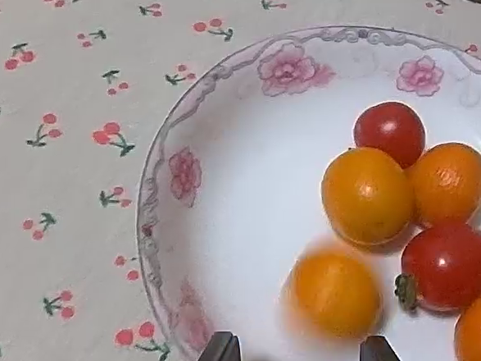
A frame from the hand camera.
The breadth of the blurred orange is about 31 millimeters.
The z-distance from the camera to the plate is 211 millimeters.
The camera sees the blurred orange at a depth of 193 millimeters.
